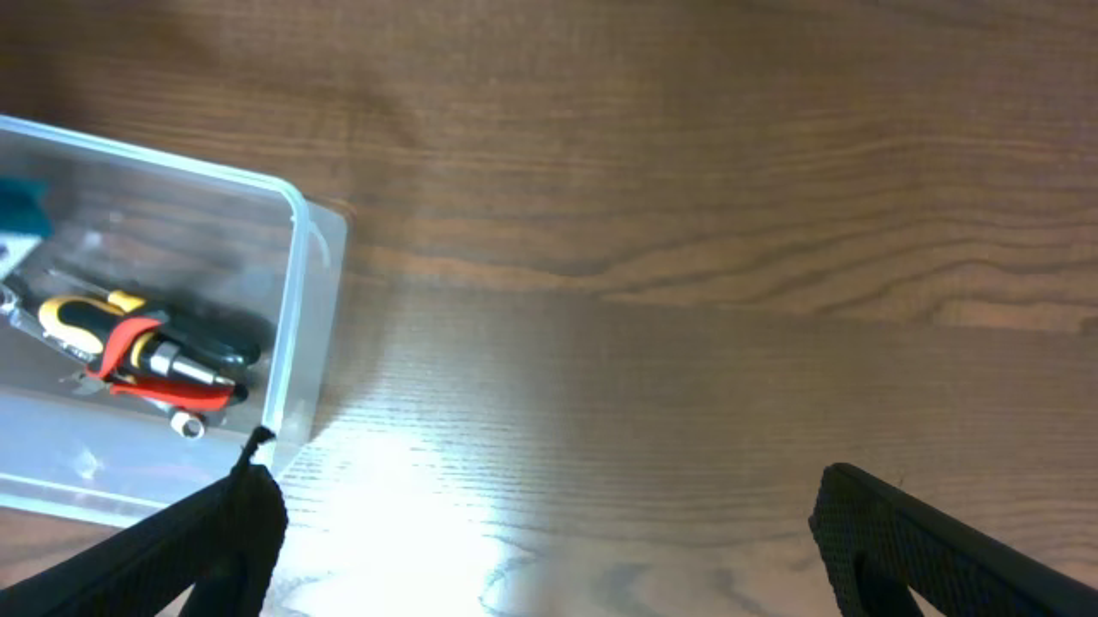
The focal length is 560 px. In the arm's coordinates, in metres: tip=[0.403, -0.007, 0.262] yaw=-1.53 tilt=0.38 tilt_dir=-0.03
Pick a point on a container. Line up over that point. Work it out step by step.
Container: pixel (196, 232)
Where the gripper would land: (534, 338)
Gap right in the image ≈ -0.221 m
Gap up in the image ≈ 0.068 m
Image right, in the arm's axes = (cos(yaw), sin(yaw)) = (cos(-1.53), sin(-1.53)) = (0.041, -0.999)
Image up, in the arm's axes = (-sin(yaw), cos(yaw)) = (0.999, 0.041)
Move = gap right × image right + gap up × image up = -0.221 × (0.041, -0.999) + 0.068 × (0.999, 0.041) = (0.059, 0.224) m
New position = tip + move = (0.403, -0.007) + (0.059, 0.224) = (0.462, 0.217) m
Distance to move = √(0.059² + 0.224²) = 0.232 m
Already lined up (within 0.02 m)? 0.232 ≥ 0.02, so no
